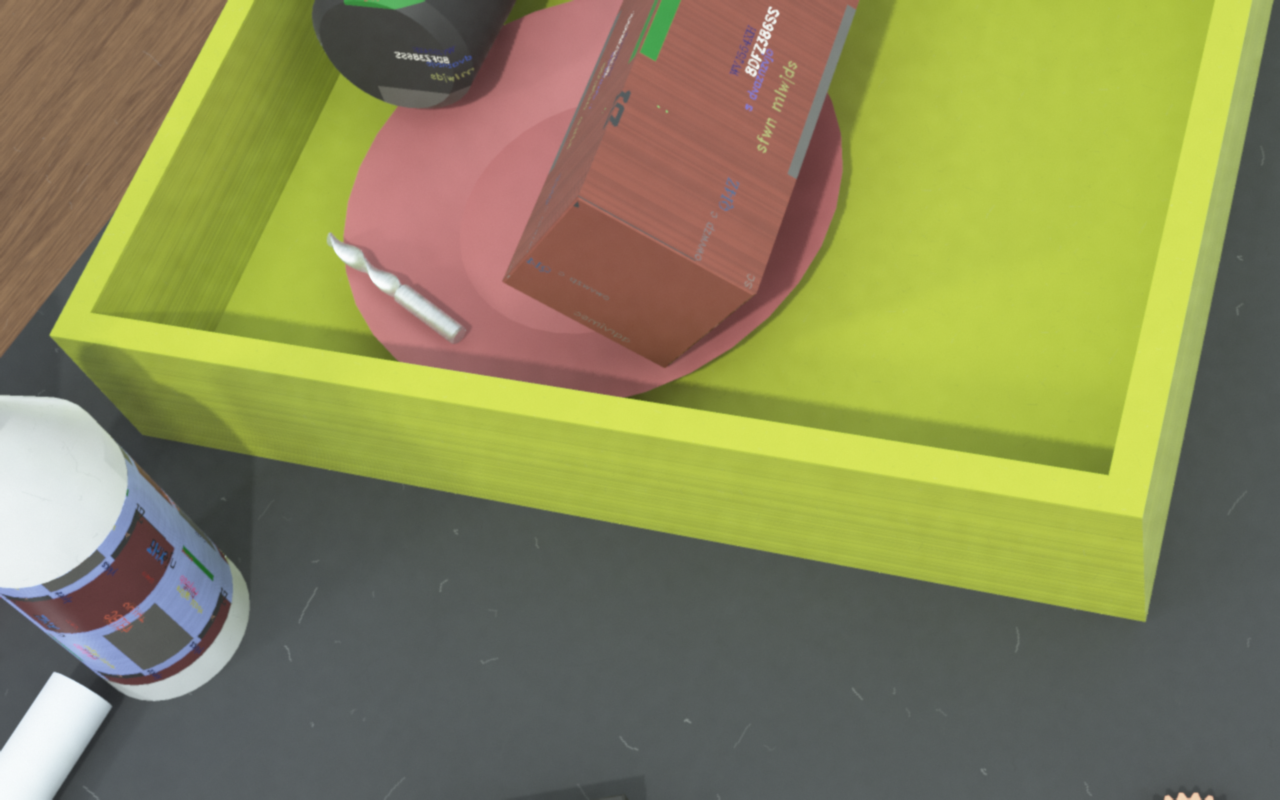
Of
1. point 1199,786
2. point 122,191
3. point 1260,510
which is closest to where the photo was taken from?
point 1199,786

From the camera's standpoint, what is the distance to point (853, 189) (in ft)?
2.369

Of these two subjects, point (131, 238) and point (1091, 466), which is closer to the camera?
point (1091, 466)

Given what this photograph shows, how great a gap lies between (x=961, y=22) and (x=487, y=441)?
27.2 centimetres

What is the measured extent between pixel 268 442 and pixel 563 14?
0.223 meters

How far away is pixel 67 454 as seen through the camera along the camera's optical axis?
589 mm

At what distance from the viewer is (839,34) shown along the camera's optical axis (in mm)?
661

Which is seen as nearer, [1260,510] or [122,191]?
[1260,510]

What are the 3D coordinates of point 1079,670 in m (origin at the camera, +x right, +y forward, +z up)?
(0.144, 0.603, -0.089)

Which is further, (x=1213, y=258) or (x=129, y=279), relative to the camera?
(x=129, y=279)

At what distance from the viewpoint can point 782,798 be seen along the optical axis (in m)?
0.604

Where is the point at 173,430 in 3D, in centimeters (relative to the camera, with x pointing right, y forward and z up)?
(-18.6, 73.3, -1.2)

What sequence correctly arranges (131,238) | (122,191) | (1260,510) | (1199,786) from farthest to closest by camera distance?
(122,191) → (131,238) → (1260,510) → (1199,786)

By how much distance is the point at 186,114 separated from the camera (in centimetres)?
73.0

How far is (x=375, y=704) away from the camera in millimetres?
659

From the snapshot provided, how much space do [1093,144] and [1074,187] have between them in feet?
0.070

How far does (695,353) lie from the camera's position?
67.7 cm

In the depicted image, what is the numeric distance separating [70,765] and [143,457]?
134mm

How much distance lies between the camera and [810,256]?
0.685 metres

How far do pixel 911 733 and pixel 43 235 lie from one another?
139.3cm

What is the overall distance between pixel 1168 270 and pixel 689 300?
157mm

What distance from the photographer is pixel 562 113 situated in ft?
2.541

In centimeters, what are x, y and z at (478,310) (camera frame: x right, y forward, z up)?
(-6.4, 72.8, 3.5)
